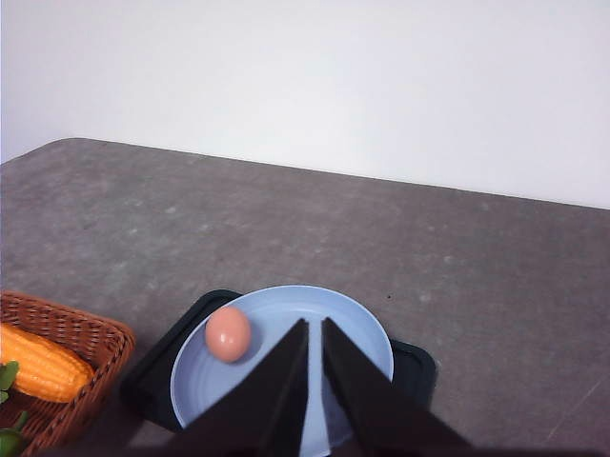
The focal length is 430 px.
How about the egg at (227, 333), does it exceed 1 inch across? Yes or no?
yes
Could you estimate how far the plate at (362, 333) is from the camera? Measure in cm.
roughly 43.0 centimeters
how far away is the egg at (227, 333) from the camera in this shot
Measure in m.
roughly 0.409 meters
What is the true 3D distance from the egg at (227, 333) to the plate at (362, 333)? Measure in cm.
roughly 13.3 centimeters
